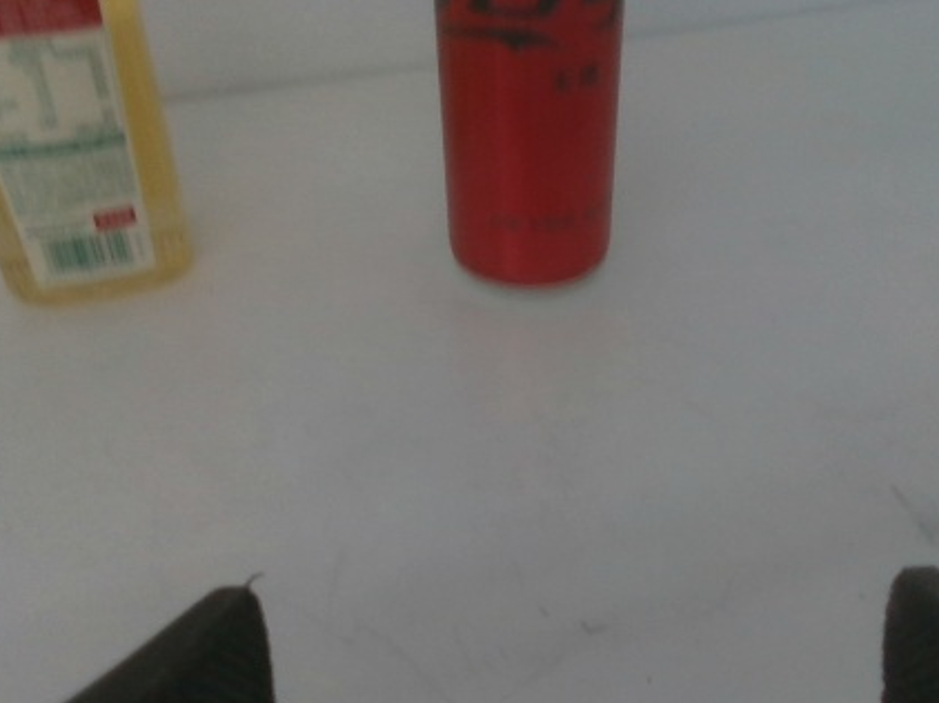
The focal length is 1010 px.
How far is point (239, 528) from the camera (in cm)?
25.5
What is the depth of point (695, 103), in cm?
49.9
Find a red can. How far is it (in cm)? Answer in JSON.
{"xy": [530, 47], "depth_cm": 28.2}
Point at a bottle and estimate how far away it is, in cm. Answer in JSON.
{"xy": [36, 61], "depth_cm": 28.4}
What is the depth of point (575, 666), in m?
0.224
